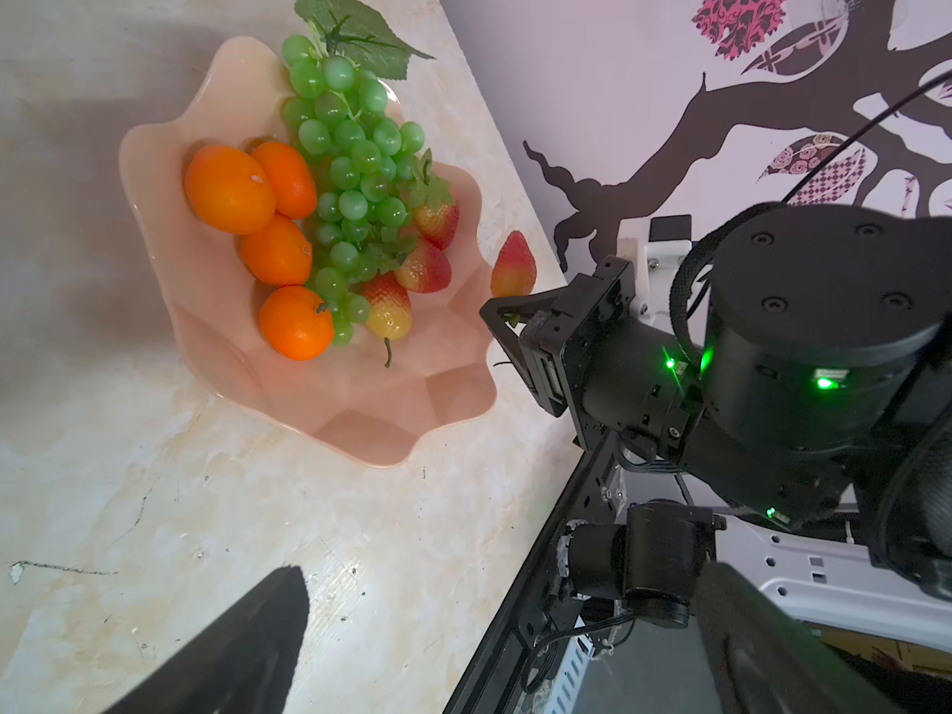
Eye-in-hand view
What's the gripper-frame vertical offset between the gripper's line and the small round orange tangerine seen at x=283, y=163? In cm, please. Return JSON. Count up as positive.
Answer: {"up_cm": 7.3}
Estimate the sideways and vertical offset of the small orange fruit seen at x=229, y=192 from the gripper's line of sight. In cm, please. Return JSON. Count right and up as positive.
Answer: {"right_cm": -13.5, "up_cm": 6.3}
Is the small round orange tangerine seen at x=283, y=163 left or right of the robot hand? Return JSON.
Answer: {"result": "left"}
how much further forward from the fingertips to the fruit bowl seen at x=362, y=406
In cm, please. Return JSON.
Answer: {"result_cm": 16.8}
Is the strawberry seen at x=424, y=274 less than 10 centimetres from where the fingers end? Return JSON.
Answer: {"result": false}
